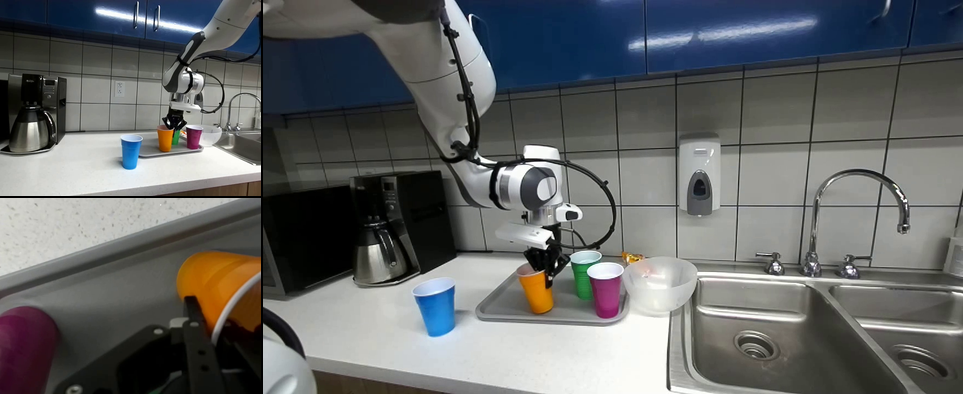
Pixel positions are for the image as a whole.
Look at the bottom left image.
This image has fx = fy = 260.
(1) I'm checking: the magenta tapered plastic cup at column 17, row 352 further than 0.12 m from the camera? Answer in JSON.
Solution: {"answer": true}
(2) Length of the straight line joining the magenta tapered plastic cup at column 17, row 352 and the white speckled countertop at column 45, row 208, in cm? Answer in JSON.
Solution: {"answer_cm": 11.6}
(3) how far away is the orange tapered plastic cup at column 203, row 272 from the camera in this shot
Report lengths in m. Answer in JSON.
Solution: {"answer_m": 0.171}
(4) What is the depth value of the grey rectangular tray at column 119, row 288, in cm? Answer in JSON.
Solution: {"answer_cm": 24.4}
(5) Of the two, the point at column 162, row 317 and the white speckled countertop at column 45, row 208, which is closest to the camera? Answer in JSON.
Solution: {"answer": "white speckled countertop at column 45, row 208"}
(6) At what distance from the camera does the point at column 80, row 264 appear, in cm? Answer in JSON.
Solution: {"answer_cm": 22.8}
